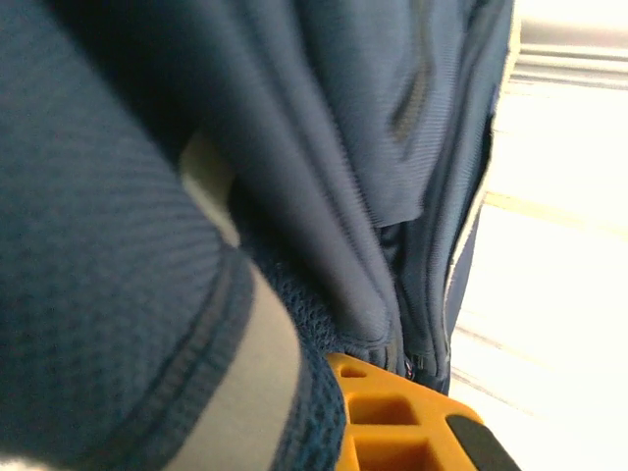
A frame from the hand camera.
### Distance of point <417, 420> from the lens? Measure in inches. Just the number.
2.5

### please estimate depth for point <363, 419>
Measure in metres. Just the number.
0.073

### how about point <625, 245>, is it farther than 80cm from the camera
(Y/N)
N

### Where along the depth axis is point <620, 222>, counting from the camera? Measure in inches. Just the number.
21.9

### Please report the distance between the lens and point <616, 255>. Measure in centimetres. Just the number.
55.1

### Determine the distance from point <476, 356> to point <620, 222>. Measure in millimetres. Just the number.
292

